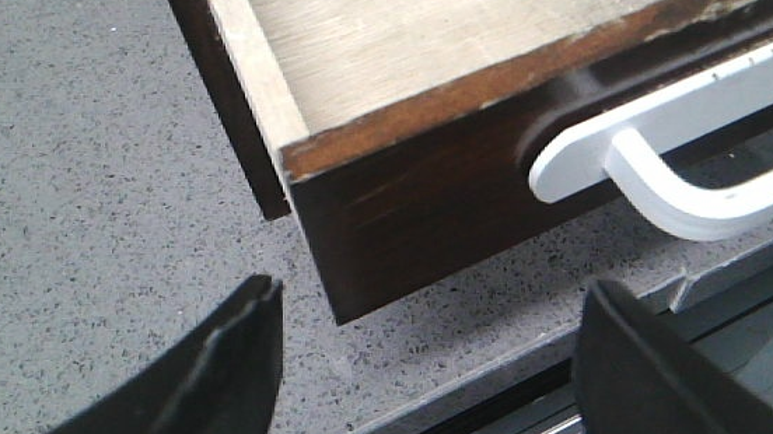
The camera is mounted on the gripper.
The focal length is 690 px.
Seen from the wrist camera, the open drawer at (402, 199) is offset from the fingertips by 6 mm left.
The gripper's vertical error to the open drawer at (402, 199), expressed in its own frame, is 3 mm up.
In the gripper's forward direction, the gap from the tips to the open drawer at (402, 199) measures 41 mm.
